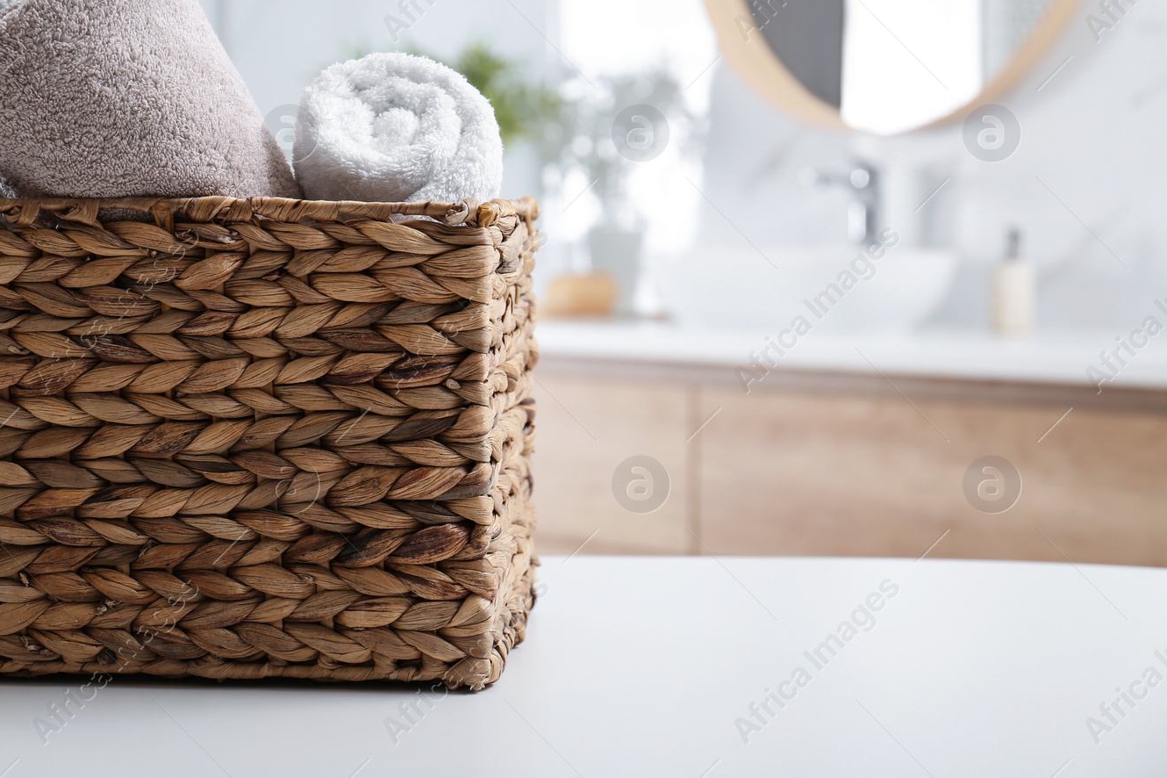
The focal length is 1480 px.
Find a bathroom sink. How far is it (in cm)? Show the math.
Pixel: (805, 288)
Opposite edges: (659, 288), (950, 283)
Size in the image = √((950 - 659)² + (288 - 283)²) = 291 px
True size ≈ 44.1 cm
Distance from the camera = focal length × true size / size in the image = 1480 × 44.1 / 291 = 224.3 cm
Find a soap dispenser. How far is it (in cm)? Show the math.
Pixel: (1013, 291)
Opposite edges: (1013, 229), (1013, 334)
Size in the image = 334 - 229 = 105 px
True size ≈ 15.9 cm
Distance from the camera = focal length × true size / size in the image = 1480 × 15.9 / 105 = 224.1 cm
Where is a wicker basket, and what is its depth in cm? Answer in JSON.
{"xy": [196, 440], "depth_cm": 70.1}
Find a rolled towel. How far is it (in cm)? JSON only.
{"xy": [107, 89], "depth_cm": 67.5}
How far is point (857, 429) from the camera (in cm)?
193.2
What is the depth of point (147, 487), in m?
0.706
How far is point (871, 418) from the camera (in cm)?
192.2
